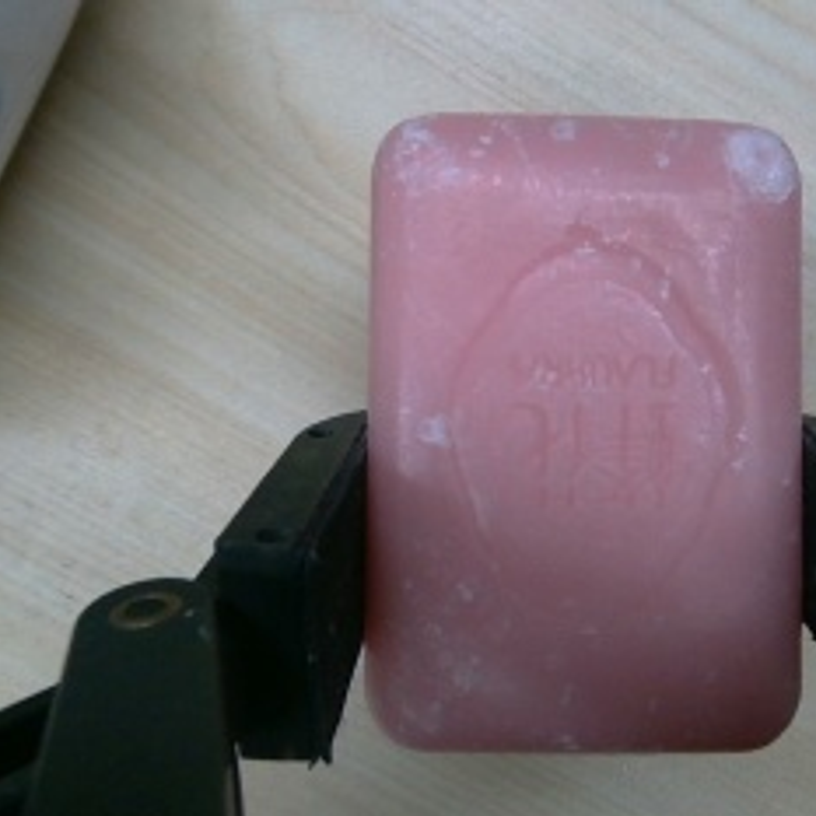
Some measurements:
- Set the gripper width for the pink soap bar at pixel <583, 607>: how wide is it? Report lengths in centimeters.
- 4.8 centimeters
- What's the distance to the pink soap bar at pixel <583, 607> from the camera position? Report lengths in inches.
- 3.3 inches
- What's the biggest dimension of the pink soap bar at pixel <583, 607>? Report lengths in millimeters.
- 69 millimeters
